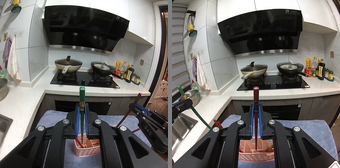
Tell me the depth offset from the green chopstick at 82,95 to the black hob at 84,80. 74.3 cm.
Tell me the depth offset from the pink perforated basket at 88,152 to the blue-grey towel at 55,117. 22.5 cm.
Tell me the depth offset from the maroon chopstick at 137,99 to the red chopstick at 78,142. 7.7 cm.
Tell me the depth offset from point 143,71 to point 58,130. -98.2 cm.
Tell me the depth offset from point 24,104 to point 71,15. 13.7 cm.
